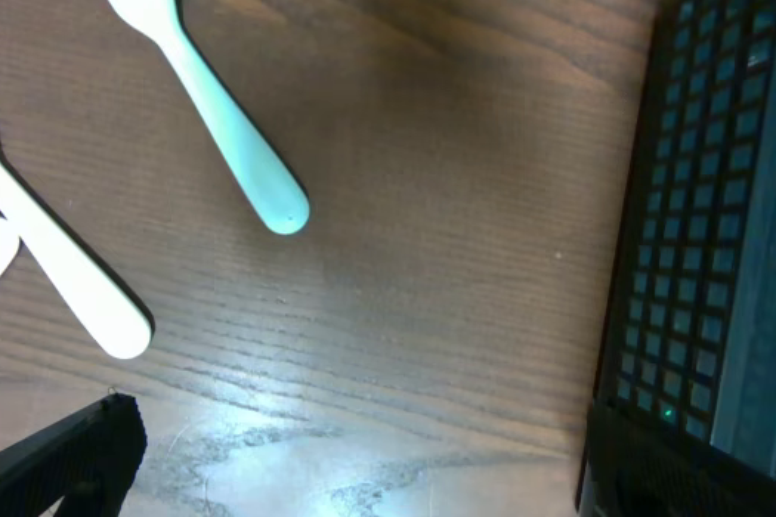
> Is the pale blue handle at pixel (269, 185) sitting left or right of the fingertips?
Left
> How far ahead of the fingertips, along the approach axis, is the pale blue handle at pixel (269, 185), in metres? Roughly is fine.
0.14 m
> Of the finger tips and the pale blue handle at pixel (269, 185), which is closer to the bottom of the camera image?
The finger tips
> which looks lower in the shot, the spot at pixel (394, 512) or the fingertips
The spot at pixel (394, 512)
